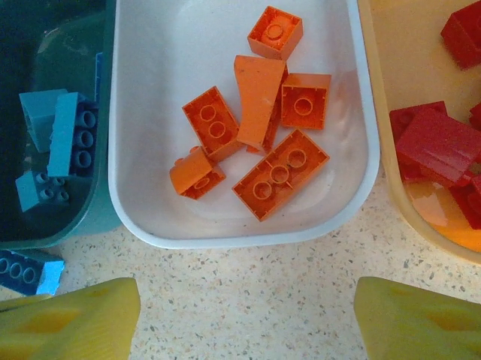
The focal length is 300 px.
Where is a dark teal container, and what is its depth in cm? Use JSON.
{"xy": [52, 39], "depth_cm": 30.9}
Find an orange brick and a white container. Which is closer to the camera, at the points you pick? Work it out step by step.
Orange brick: pixel (276, 34), depth ≈ 22.9 cm
White container: pixel (176, 48), depth ≈ 26.6 cm
Depths: 22.9 < 26.6
Closer: orange brick
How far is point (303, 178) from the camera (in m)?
0.201
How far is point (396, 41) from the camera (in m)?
0.215
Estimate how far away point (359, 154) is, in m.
0.165
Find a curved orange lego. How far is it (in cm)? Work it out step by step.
Location: (259, 76)
Edge pixels: (251, 145), (262, 58)
Size in the image = sqrt((262 - 251)^2 + (145 - 58)^2) = 88 px
Physical size ≈ 6.4 cm
Distance from the camera = focal length * physical size / size in the image = 300 * 6.4 / 88 = 21.8 cm
